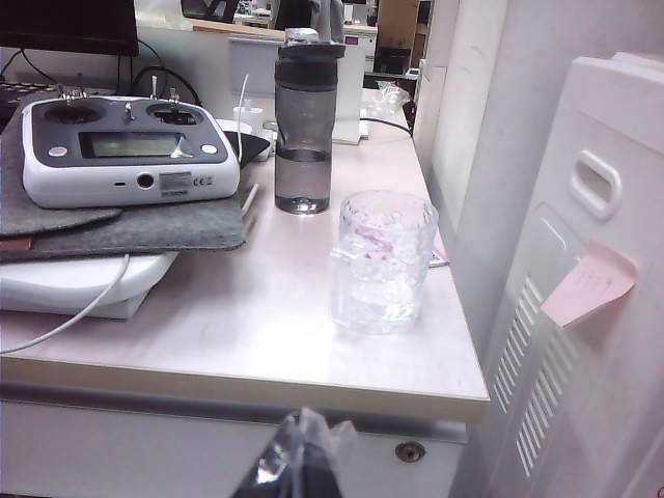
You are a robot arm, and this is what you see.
Need the farther of point column 22, row 176 and point column 132, row 53 from the camera.
Point column 132, row 53
Is point column 381, row 237 further away from the camera than point column 40, row 54?
Nope
Estimate, in the real 3D scene, the distance from point column 112, row 129 to point column 328, row 135. Report lengths in cm.
23.2 centimetres
Is distance camera to point column 328, row 135 smaller than 100 centimetres?
Yep
